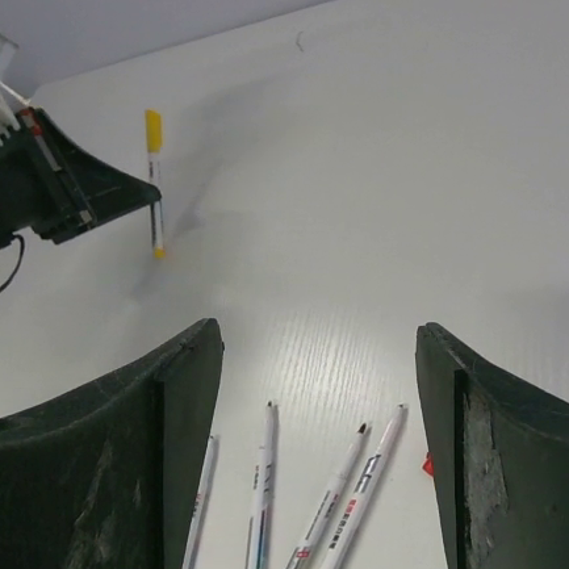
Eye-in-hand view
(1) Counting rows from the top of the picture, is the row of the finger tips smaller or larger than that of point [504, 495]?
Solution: Smaller
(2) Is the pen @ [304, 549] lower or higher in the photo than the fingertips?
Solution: Lower
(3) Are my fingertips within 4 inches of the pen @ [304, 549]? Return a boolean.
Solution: False
